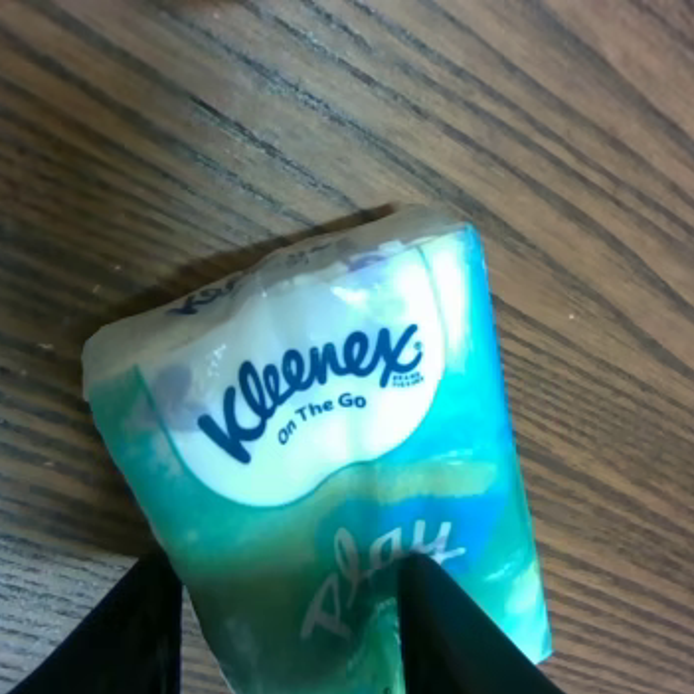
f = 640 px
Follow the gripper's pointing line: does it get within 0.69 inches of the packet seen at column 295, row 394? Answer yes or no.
no
